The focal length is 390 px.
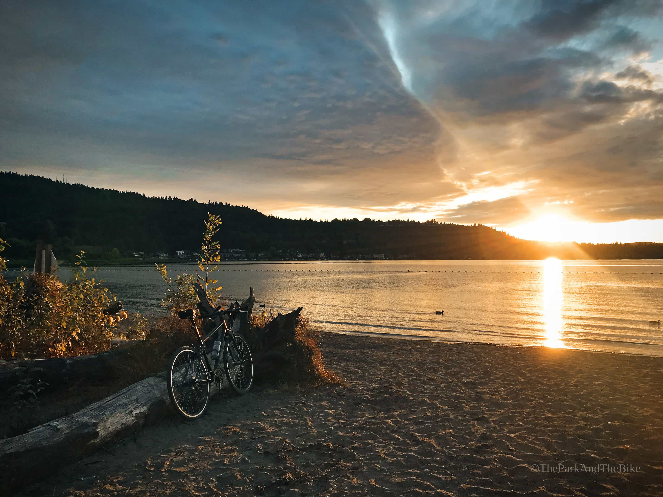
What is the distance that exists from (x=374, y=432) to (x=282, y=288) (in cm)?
4772

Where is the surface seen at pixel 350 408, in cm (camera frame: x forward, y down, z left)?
(689, 279, -32)

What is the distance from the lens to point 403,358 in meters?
11.7

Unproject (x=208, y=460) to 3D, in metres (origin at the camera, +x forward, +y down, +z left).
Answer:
(4.73, 2.54, 1.48)

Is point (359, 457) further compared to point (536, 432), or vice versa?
point (536, 432)

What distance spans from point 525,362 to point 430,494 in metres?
8.59

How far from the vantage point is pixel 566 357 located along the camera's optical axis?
12.1 metres

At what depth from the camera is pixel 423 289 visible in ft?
169

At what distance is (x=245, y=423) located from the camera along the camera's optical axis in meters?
5.96

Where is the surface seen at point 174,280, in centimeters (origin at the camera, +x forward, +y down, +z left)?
(1038, 83, 413)

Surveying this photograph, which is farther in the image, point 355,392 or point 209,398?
point 355,392

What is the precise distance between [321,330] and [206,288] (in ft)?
33.8

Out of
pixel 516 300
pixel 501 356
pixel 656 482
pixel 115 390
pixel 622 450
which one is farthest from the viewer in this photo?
pixel 516 300

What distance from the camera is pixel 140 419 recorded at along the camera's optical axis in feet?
16.8

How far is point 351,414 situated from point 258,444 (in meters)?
1.86

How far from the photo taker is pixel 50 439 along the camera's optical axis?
403 cm

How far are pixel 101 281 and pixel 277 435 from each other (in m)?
5.93

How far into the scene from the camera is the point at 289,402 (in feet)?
23.0

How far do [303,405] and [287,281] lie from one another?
63.9 meters

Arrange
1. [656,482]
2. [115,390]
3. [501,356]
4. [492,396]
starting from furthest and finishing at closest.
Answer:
1. [501,356]
2. [492,396]
3. [115,390]
4. [656,482]

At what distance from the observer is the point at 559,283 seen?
227 feet

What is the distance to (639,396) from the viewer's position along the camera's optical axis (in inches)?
306

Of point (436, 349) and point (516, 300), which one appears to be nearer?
point (436, 349)
